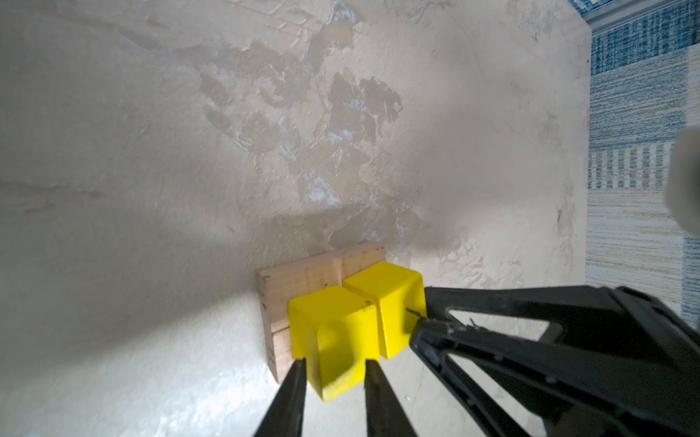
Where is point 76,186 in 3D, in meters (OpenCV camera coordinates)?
(-0.099, -0.011, 0.083)

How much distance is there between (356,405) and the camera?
0.167m

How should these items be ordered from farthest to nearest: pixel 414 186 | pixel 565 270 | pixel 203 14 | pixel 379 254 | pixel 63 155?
1. pixel 565 270
2. pixel 414 186
3. pixel 379 254
4. pixel 203 14
5. pixel 63 155

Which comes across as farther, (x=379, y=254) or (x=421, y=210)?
(x=421, y=210)

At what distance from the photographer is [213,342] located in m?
0.114

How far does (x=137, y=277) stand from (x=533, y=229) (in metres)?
0.391

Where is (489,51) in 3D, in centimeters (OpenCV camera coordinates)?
(13.5, -15.3, 24.4)

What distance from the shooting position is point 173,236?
0.334 ft

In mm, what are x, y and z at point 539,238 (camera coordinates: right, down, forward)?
(246, 23, 338)

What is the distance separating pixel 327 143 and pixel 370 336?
3.85 inches

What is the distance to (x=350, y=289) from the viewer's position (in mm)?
130

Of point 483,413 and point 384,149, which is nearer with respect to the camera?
point 483,413

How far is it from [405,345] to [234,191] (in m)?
0.108

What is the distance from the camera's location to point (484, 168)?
249 mm

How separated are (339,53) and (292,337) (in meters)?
0.149

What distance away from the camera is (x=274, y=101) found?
0.123 metres

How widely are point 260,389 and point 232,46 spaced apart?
15.9 cm

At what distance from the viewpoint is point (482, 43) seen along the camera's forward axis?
0.777 feet

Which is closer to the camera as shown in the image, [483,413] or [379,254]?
[483,413]

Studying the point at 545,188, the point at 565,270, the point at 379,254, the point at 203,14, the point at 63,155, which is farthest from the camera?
the point at 565,270

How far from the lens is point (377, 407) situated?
70 millimetres

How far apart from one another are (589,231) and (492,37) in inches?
17.80

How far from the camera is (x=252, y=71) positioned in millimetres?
117
